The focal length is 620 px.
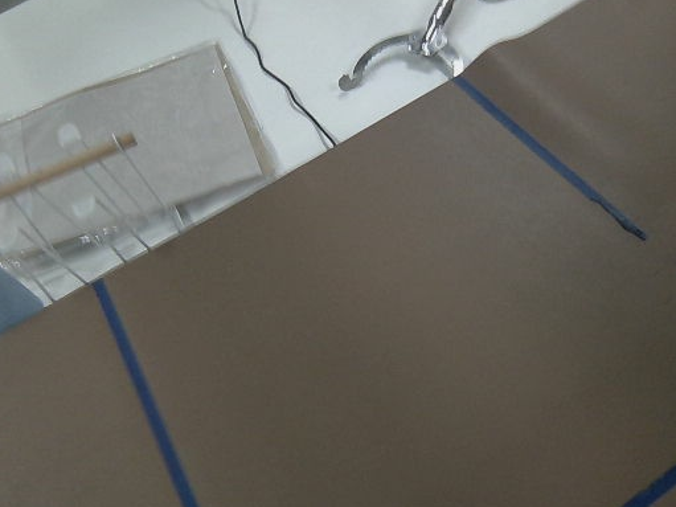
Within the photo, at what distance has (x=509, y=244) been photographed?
518 millimetres

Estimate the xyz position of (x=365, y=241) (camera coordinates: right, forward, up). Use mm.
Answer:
(25, 546, 11)

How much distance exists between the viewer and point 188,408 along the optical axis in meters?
0.490

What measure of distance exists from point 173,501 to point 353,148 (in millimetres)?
350

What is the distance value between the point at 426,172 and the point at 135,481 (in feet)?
1.173

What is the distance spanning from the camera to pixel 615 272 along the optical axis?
19.19 inches

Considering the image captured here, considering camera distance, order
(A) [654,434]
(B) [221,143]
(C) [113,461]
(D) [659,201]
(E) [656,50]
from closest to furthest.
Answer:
(A) [654,434]
(C) [113,461]
(D) [659,201]
(E) [656,50]
(B) [221,143]

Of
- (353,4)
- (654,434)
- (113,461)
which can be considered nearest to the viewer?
(654,434)

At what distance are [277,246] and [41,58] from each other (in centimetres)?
61.7

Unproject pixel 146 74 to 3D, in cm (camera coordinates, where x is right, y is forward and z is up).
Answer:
(-26.4, 87.4, 24.7)

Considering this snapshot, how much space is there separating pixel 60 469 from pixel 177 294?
0.540 ft

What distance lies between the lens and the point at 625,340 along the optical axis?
1.495 ft

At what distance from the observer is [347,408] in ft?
1.532

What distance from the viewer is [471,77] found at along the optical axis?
0.629 meters

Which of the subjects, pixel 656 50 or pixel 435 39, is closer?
pixel 656 50

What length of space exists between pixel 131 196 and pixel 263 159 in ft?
0.528

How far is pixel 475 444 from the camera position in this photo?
1.427 ft

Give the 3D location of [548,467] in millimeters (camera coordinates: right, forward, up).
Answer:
(146, 418, -149)

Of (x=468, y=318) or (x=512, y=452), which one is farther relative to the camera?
(x=468, y=318)

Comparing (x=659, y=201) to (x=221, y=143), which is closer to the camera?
(x=659, y=201)

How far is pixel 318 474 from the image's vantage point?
44.4 centimetres

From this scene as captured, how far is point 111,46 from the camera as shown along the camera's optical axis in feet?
3.066

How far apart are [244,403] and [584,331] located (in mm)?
270
